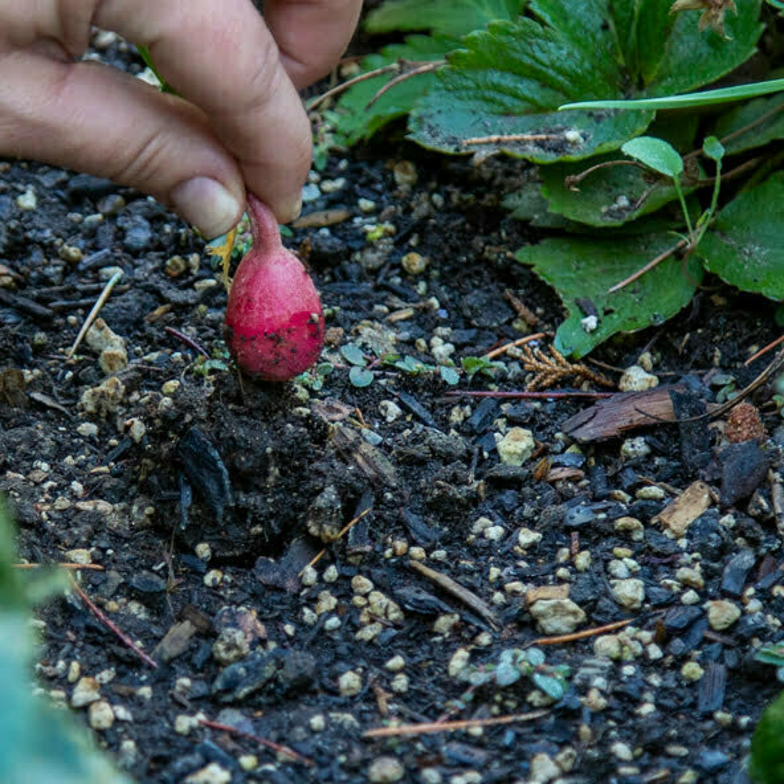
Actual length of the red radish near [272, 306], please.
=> Looks like 4.0 cm.
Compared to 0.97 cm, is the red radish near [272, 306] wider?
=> yes
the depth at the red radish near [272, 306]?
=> It's 47.0 cm away.
